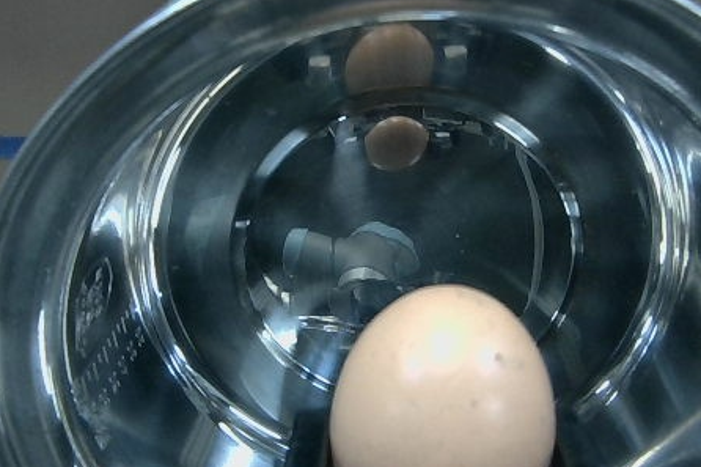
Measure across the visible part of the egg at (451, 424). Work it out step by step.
Real span: about 4.1 cm
Endpoints: (330, 424), (554, 424)
Span in the image = 554 - 330 = 224 px
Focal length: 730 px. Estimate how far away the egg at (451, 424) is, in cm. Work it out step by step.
Depth = focal length * real span / span in the image = 730 * 4.1 / 224 = 13.4 cm
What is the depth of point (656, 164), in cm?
25.3
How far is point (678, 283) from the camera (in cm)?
26.0
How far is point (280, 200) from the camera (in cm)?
27.8
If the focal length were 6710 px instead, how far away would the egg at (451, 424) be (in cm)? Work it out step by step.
Depth = focal length * real span / span in the image = 6710 * 4.1 / 224 = 122.8 cm
